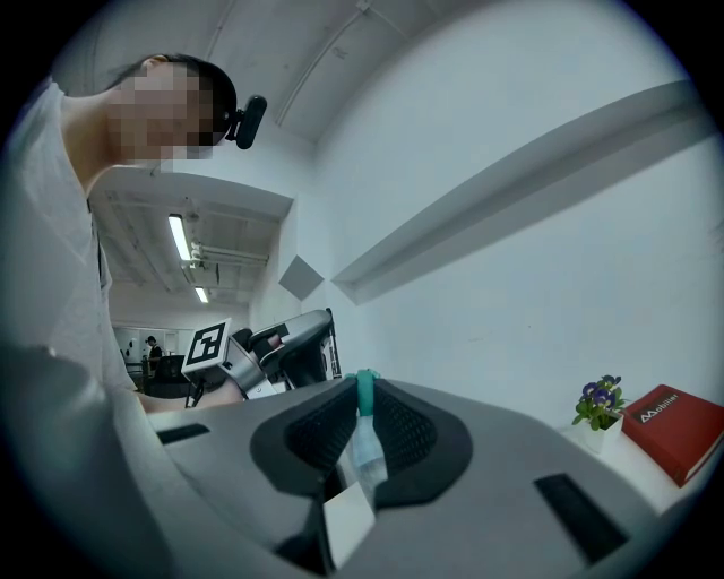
(1) quick q: the spot at x=362, y=191 under 200 centimeters from the cam? (Y/N)
Solution: Y
(2) Which would the camera see as farther away: the spot at x=329, y=252 or the spot at x=246, y=319?
Solution: That would be the spot at x=246, y=319.
(3) How far does the spot at x=359, y=157 lie from the point of view of this shot?
Solution: About 83.5 centimeters.
